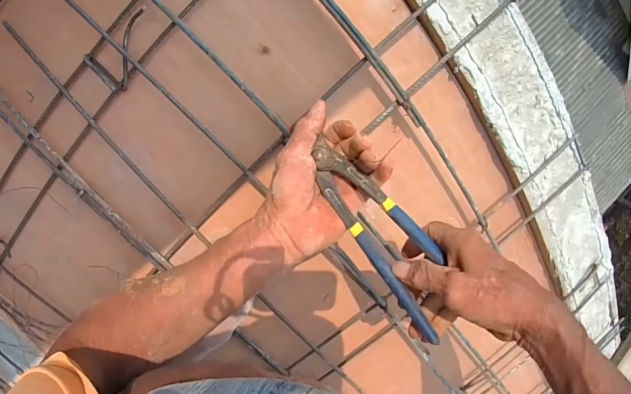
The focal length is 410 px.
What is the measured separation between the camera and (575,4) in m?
4.31

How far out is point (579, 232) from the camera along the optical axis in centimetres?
51.7

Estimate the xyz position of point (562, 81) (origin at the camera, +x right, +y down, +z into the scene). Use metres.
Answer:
(3.577, -1.706, 4.873)

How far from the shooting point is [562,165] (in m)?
0.47

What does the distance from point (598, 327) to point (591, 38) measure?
19.094 feet

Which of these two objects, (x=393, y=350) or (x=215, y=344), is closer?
(x=215, y=344)

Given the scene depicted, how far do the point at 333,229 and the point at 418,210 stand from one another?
0.18m

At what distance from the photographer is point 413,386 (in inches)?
22.58

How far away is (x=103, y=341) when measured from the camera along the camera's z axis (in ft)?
0.90

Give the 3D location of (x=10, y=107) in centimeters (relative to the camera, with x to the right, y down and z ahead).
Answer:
(-31.3, -10.1, 32.7)

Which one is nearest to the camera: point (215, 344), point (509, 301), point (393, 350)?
point (509, 301)

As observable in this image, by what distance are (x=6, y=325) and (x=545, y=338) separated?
614 millimetres

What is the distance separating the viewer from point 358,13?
39.0 cm

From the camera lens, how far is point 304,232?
33.3 centimetres

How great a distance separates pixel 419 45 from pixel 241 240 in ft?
0.91

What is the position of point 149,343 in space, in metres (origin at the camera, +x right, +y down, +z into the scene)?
(-0.133, 0.118, 0.292)

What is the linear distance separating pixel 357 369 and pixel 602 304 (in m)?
0.48

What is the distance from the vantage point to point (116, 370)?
11.04 inches

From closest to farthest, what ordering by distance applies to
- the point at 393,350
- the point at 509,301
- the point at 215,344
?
the point at 509,301
the point at 215,344
the point at 393,350

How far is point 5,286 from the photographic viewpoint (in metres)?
0.39

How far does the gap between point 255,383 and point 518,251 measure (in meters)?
0.48
